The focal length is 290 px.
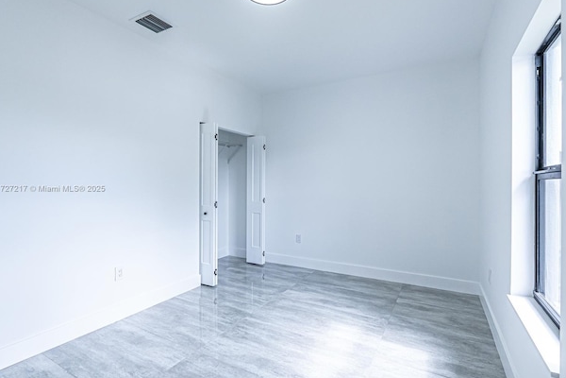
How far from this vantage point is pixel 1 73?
2084mm

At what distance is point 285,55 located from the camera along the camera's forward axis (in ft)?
11.2

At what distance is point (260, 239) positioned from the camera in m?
4.71

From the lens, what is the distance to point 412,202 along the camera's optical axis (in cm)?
376

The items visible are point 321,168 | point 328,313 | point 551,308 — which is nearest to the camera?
point 551,308

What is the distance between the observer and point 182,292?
11.4 ft

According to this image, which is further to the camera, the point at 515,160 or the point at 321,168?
the point at 321,168

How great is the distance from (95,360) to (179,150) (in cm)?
216

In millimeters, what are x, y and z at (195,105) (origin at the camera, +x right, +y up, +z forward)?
(-1091, 1045, 3659)

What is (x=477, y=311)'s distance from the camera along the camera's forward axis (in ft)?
9.56

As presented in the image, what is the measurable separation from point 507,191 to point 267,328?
216 cm

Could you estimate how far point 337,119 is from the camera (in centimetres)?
427

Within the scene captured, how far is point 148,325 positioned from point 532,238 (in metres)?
3.05

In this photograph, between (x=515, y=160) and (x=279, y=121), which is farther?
(x=279, y=121)

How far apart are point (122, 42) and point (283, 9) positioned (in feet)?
5.29

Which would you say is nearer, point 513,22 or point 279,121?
point 513,22

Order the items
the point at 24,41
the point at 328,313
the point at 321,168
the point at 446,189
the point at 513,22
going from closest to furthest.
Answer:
the point at 513,22 < the point at 24,41 < the point at 328,313 < the point at 446,189 < the point at 321,168

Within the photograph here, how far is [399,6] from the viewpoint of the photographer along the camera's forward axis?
2.46m

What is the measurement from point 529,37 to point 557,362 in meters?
1.61

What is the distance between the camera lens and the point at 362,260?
13.4 feet

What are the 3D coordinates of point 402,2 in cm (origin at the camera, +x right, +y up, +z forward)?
(99, 155, 241)

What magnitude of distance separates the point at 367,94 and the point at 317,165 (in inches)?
47.9

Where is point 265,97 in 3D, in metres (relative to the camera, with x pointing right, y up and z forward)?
(-0.29, 1.53, 4.90)
